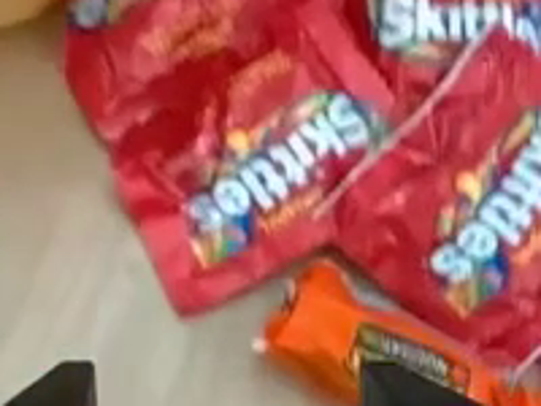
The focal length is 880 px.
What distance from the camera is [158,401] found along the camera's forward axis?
0.755 feet

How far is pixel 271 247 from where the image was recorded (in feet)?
0.807

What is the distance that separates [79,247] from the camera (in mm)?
243

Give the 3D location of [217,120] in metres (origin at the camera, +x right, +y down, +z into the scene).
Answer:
(-0.016, -0.023, 0.251)

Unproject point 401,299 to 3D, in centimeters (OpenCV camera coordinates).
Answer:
(3.5, 2.7, 24.9)

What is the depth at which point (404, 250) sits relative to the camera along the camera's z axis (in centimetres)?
24.5

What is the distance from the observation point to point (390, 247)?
0.245m

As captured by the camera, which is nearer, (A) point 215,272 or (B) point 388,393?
(B) point 388,393

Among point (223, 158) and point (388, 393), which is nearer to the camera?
point (388, 393)

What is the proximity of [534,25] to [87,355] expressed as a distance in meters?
0.162

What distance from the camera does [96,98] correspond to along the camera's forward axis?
258mm

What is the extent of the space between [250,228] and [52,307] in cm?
5.9

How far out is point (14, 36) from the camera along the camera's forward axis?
0.266 metres

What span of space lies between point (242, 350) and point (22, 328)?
0.060 metres

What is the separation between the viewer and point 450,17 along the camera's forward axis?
0.263 metres

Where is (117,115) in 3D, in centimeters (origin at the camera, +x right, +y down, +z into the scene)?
(-4.6, -2.6, 25.6)

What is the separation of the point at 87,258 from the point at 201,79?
0.062 metres

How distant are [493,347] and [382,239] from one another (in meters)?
0.043

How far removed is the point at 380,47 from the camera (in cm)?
26.5

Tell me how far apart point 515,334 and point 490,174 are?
0.044 m
